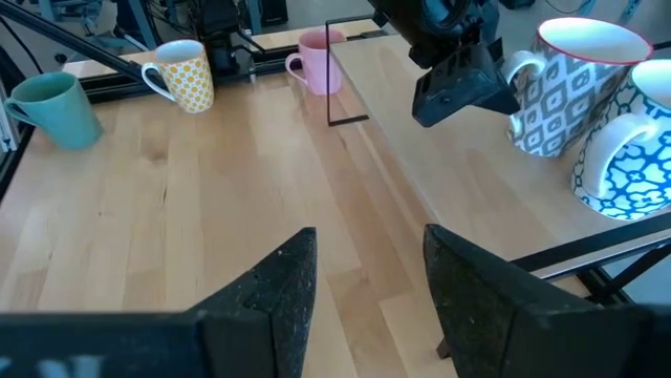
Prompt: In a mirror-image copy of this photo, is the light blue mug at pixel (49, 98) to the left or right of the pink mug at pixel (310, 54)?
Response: Right

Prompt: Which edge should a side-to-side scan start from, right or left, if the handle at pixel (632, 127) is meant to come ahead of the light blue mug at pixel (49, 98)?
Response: Right

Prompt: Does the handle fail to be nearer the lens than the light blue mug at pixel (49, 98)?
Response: No

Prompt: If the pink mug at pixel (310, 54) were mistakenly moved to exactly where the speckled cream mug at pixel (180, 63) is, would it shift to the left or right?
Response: Left

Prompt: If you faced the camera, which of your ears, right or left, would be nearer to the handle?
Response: Left

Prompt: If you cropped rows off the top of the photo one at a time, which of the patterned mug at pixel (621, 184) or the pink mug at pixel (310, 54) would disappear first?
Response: The pink mug

